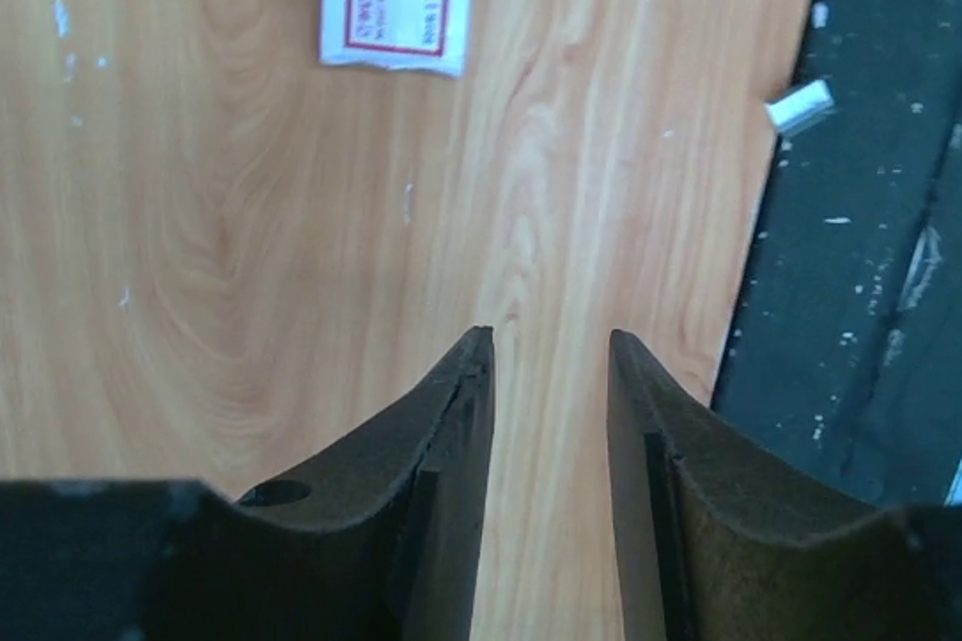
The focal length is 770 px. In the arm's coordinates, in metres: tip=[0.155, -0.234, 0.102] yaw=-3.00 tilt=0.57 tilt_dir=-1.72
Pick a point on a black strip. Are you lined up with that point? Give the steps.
Black strip: at (927, 179)
Where the gripper would land: (492, 205)
Offset right in the picture ~ 0.155 m
Offset up in the picture ~ 0.002 m
Picture right, in the arm's axes = (cos(yaw), sin(yaw)) = (cos(-3.00), sin(-3.00)) = (-0.990, -0.141)
Picture up, in the arm's axes = (-sin(yaw), cos(yaw)) = (0.141, -0.990)
Move = offset right * picture right + offset up * picture up = 0.155 * (-0.990, -0.141) + 0.002 * (0.141, -0.990) = (-0.153, -0.024) m
New position = tip + move = (0.155, -0.234) + (-0.153, -0.024) = (0.002, -0.258) m
Distance to move = sqrt((-0.153)**2 + (-0.024)**2) = 0.155 m
Lined up (within 0.02 m)? 0.155 >= 0.02, so no
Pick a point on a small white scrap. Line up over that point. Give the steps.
Small white scrap: at (799, 105)
Where the gripper would land: (492, 205)
Offset right in the picture ~ 0.101 m
Offset up in the picture ~ 0.030 m
Picture right, in the arm's axes = (cos(yaw), sin(yaw)) = (cos(-3.00), sin(-3.00)) = (-0.990, -0.141)
Picture up, in the arm's axes = (-sin(yaw), cos(yaw)) = (0.141, -0.990)
Move = offset right * picture right + offset up * picture up = 0.101 * (-0.990, -0.141) + 0.030 * (0.141, -0.990) = (-0.096, -0.044) m
New position = tip + move = (0.155, -0.234) + (-0.096, -0.044) = (0.059, -0.278) m
Distance to move = sqrt((-0.096)**2 + (-0.044)**2) = 0.106 m
Lined up already (within 0.02 m)? 0.106 >= 0.02, so no
